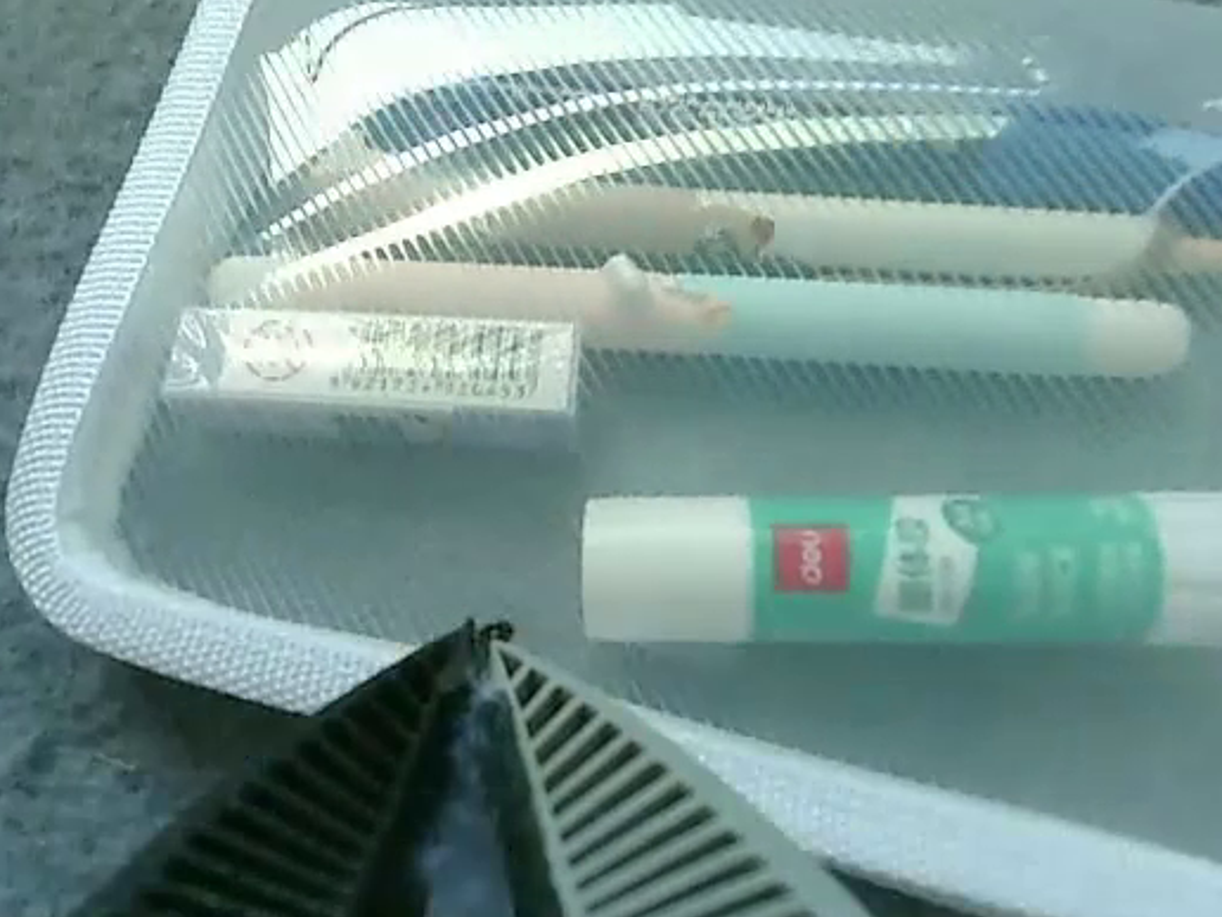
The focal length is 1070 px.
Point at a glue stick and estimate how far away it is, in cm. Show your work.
Location: (924, 567)
Edges: (924, 496), (924, 643)
Size in the image = 643 - 496 = 147 px
True size ≈ 1.9 cm
Depth = focal length × true size / size in the image = 1070 × 1.9 / 147 = 13.8 cm
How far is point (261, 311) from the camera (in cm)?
16.3
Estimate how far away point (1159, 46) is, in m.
0.171
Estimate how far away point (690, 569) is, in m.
0.141
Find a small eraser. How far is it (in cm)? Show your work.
Location: (375, 366)
Edges: (170, 367), (577, 386)
Size in the image = √((577 - 170)² + (386 - 367)²) = 407 px
True size ≈ 6.3 cm
Depth = focal length × true size / size in the image = 1070 × 6.3 / 407 = 16.6 cm
